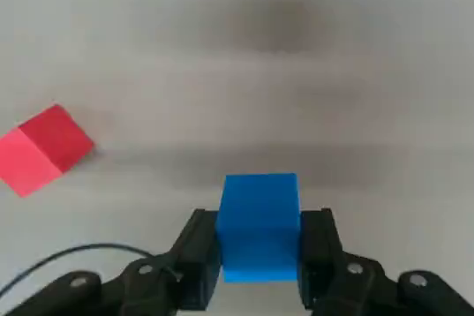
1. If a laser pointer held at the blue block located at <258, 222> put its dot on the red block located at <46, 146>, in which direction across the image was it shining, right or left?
Left
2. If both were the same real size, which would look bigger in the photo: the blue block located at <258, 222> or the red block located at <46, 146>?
The blue block
